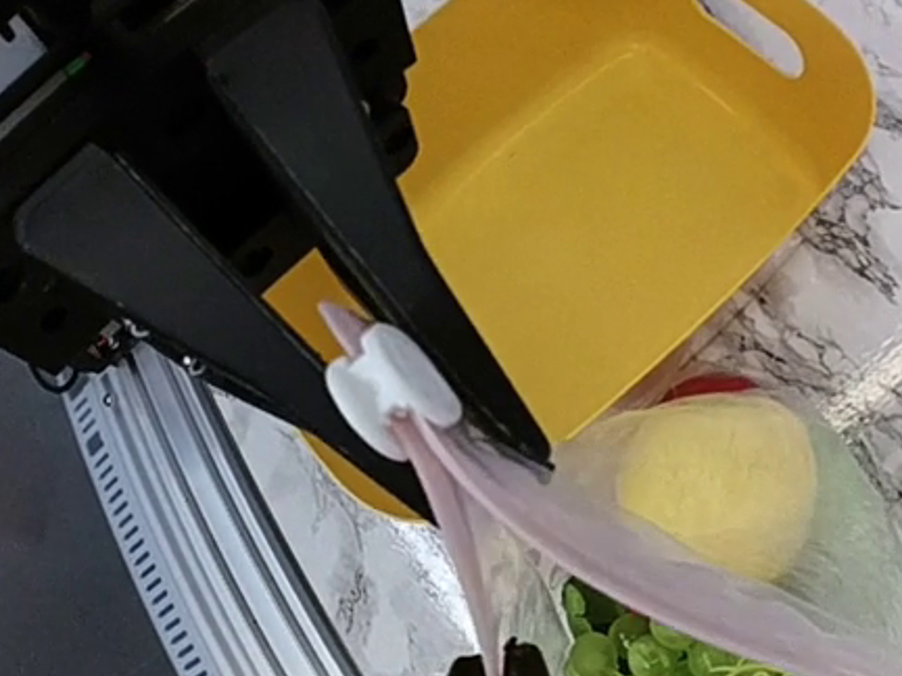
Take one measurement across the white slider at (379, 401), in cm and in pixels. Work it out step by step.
Real size ≈ 1.3 cm
Endpoints: (351, 426), (429, 360)
Apparent size = √((429 - 351)² + (426 - 360)²) = 102 px
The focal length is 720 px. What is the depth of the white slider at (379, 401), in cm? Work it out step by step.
Distance from the camera = focal length × real size / apparent size = 720 × 1.3 / 102 = 9.2 cm
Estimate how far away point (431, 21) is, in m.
0.358
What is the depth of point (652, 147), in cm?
41.7
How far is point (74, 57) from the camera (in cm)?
10.0
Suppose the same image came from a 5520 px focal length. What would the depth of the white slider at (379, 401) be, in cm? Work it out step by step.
Distance from the camera = focal length × real size / apparent size = 5520 × 1.3 / 102 = 70.4 cm
